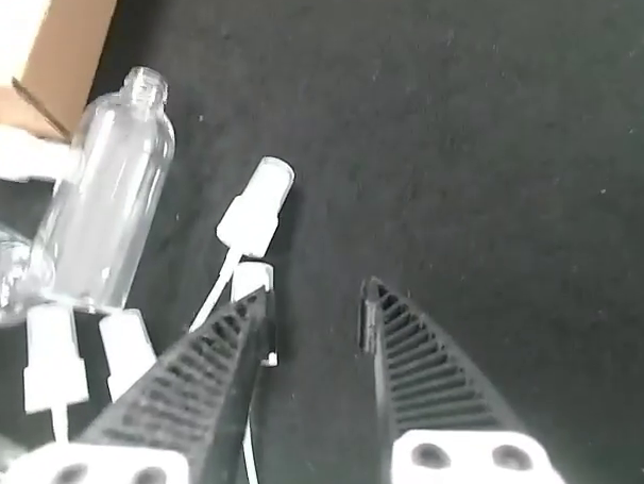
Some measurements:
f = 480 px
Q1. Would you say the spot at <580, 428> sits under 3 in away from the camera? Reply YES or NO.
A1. NO

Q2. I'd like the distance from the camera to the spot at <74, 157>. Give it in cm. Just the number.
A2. 19.2

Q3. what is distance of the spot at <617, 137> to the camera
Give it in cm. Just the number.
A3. 22.8

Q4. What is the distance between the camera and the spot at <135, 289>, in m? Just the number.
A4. 0.213

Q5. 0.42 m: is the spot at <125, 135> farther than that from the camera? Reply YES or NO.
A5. NO

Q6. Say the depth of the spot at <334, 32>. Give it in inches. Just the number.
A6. 9.7

